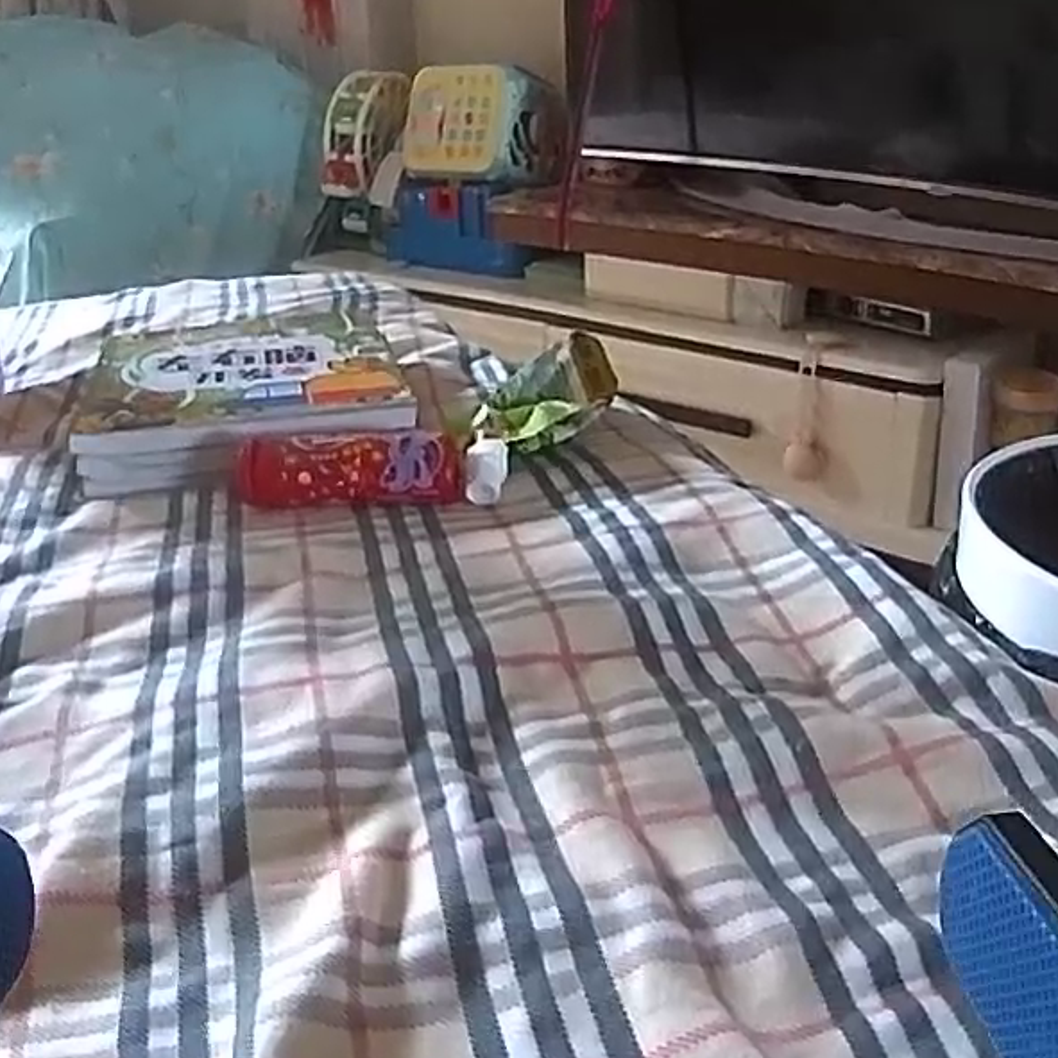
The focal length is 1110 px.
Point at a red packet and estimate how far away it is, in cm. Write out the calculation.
Location: (351, 466)
Opposite edges: (235, 472), (460, 467)
Size in the image = √((460 - 235)² + (472 - 467)²) = 225 px
Real size ≈ 9.2 cm
Distance from the camera = focal length · real size / size in the image = 1110 · 9.2 / 225 = 45.4 cm
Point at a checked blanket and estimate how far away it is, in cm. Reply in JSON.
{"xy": [385, 761], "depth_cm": 28.8}
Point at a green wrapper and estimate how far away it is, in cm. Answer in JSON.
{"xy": [543, 405], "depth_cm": 48.1}
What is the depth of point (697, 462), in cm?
47.2
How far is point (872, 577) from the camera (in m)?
0.356
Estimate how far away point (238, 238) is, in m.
1.852
